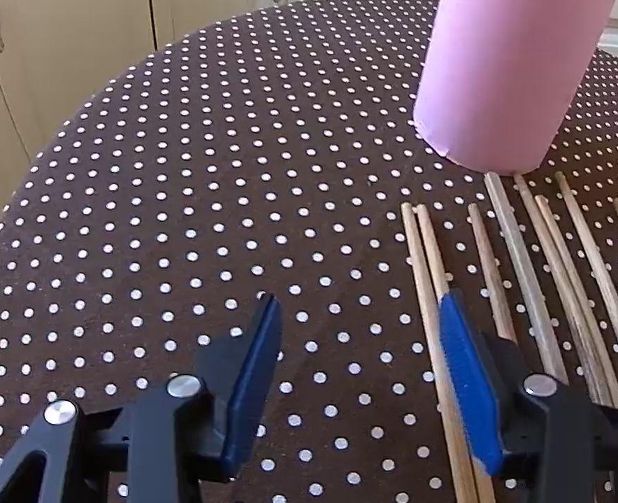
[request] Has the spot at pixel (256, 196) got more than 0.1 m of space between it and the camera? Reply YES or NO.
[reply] YES.
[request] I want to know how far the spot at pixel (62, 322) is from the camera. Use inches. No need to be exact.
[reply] 6
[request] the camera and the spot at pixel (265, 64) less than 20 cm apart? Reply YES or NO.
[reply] NO.
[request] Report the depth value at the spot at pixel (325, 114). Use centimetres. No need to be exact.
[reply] 23
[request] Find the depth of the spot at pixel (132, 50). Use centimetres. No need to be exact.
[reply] 92
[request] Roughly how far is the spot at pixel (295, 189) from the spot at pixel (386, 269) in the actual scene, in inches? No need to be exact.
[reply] 2
